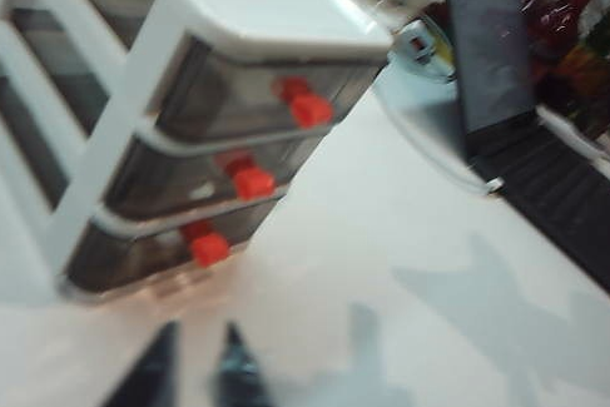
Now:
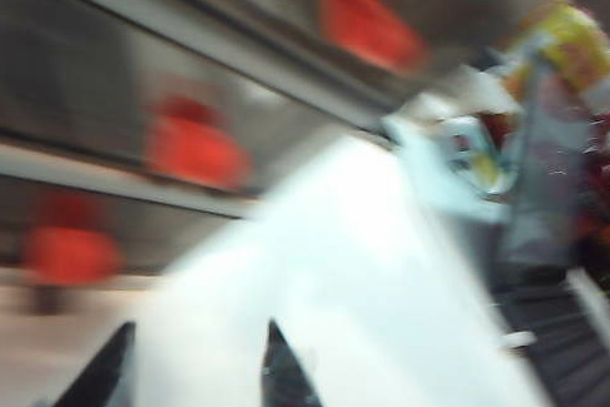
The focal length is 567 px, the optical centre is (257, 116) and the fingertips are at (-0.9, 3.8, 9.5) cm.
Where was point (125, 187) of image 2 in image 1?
[221, 210]
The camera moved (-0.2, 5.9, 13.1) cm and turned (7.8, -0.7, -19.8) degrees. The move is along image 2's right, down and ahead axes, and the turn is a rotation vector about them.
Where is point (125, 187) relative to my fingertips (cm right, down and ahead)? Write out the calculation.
In image 1: (221, 210)
Lens distortion: small
Corrected for the turn = (221, 210) rotated by (-7.8, 0.7, 19.8) degrees = (183, 273)
Disparity in y = 273 - 187 = 86 px
Pixels from centre = 273 - 116 = 157 px
Depth = (focal length × move down - pixels from centre × move ahead) / disparity = (567 × 5.9 - 157 × 13.1) / 86 = (3345.3 - 2056.7) / 86 = 1288.6 / 86 = 15.0 cm
Right of the camera = (x - centre x) × depth / focal length = (125 - 257) × 15.0 / 567 = -3.5 cm
Down from the camera = (y - centre y) × depth / focal length = (187 - 116) × 15.0 / 567 = 1.9 cm
From the fingertips = (right, down, depth) - fingertips = (-3.5, 1.9, 15.0) - (-0.9, 3.8, 9.5) = (-2.6, -1.9, 5.5) cm
Is that point where the fingertips would close? no
